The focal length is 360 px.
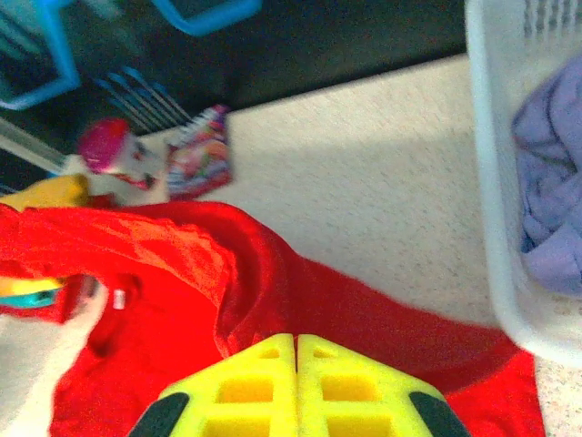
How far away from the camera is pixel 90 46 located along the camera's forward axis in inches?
20.67

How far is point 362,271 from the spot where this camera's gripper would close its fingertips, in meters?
0.301

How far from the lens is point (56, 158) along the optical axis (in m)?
0.832

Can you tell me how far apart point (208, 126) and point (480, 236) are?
41.9 centimetres

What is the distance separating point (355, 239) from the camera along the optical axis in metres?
0.403

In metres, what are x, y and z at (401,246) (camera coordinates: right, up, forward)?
(0.115, -0.025, 0.376)

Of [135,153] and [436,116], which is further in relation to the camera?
[135,153]

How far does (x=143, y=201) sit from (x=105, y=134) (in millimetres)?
123

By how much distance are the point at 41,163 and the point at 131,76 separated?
414 mm

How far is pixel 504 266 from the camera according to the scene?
0.762ft

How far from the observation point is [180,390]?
65mm

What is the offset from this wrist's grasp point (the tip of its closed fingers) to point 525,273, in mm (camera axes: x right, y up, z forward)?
(174, -4, 172)

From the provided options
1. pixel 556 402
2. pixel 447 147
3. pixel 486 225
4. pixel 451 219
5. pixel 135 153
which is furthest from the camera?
pixel 135 153

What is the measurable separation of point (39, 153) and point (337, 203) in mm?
744

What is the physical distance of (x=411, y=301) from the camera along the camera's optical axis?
0.348 m

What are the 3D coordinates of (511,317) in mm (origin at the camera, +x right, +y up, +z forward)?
(135, -59, 218)

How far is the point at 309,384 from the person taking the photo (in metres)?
0.067

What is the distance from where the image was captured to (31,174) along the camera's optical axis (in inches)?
31.84

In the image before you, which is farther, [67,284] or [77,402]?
[67,284]

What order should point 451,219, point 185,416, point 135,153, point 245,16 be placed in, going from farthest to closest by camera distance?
point 135,153 → point 245,16 → point 451,219 → point 185,416

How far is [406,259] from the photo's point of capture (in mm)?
368

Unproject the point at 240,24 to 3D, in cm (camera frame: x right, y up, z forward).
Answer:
(-6.7, 25.4, 45.4)

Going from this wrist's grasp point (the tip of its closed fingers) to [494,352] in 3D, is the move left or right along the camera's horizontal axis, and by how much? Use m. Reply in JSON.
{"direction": "right", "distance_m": 0.155}

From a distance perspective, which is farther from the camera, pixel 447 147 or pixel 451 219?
pixel 447 147

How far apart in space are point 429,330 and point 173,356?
305 mm

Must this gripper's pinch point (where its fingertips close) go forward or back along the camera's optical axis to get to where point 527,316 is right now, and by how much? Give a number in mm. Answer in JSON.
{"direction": "forward", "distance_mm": 130}

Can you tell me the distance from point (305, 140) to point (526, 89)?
0.863ft
